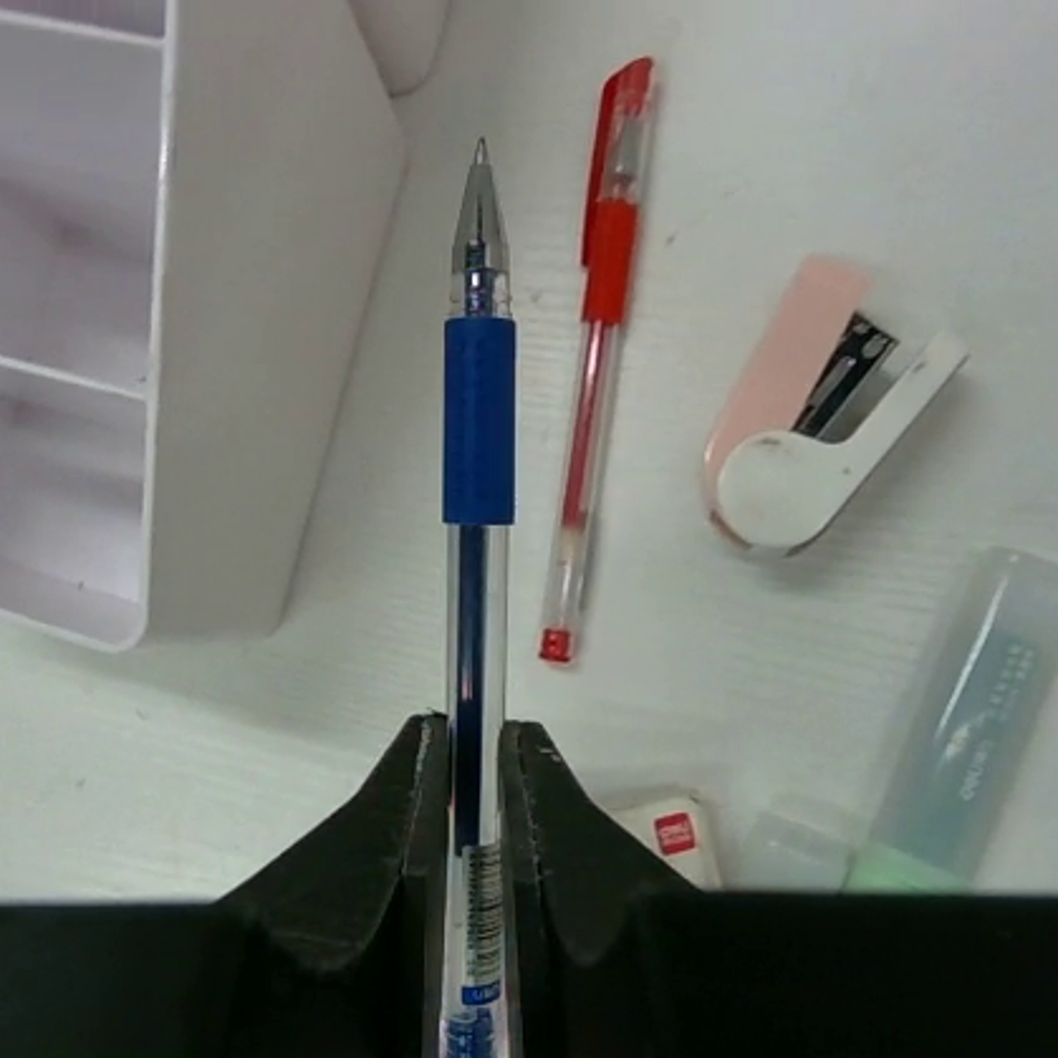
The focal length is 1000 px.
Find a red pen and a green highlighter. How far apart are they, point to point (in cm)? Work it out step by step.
Red pen: at (594, 329), depth ≈ 24.3 cm
Green highlighter: at (978, 683), depth ≈ 21.9 cm
Offset across the image ≈ 11.8 cm
Depth offset = 24.3 − 21.9 = 2.4 cm
Total distance = √(offset across the image² + depth offset²) = √(11.8² + 2.4²) = 12.0 cm
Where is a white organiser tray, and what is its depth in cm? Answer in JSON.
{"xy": [241, 304], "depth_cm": 18.7}
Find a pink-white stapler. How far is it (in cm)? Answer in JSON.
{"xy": [811, 430], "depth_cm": 21.9}
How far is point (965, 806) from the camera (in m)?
0.22
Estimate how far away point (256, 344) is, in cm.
20.0
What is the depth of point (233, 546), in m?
0.22
